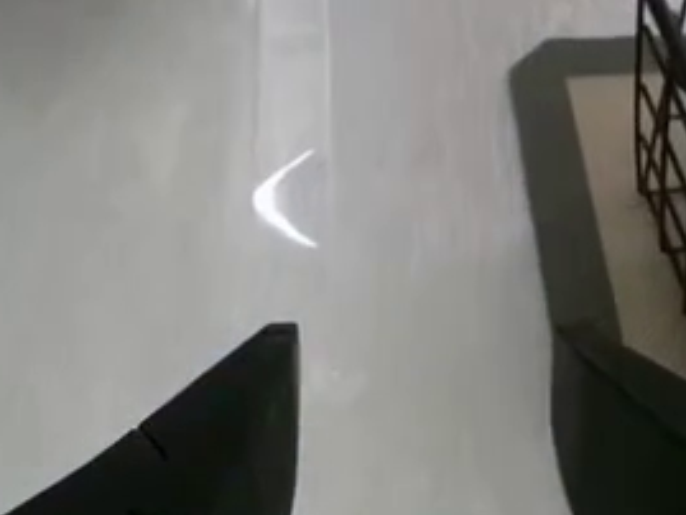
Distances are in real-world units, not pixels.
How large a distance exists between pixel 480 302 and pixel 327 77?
5.22 inches

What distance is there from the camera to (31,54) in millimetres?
401

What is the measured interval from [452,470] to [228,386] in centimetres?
20.3

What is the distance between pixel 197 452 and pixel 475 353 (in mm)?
234

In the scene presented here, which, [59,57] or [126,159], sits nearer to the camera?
[126,159]

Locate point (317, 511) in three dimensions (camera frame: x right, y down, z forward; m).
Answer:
(-0.008, 0.081, 0.272)

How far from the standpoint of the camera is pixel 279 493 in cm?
9.1

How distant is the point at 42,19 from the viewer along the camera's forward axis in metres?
0.415

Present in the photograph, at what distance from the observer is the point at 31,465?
289mm

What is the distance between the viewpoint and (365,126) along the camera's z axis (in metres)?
0.361

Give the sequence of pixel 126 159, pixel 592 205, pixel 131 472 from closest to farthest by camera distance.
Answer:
pixel 131 472 → pixel 592 205 → pixel 126 159

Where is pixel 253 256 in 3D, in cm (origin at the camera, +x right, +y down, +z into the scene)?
(-3.4, -0.1, 32.9)

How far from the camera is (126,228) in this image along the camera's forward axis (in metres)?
0.341

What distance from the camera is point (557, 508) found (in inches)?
10.49

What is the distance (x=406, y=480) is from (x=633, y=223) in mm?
134

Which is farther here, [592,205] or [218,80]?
[218,80]

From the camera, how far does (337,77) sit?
37.8 cm

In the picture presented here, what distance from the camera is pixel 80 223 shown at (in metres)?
0.344

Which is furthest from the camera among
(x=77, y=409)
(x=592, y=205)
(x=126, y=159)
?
(x=126, y=159)

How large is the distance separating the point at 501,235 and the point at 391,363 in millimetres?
68

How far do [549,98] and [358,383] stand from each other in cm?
15.5

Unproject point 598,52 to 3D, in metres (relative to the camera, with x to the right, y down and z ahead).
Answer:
(0.115, -0.093, 0.373)

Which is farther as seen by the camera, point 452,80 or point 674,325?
point 452,80
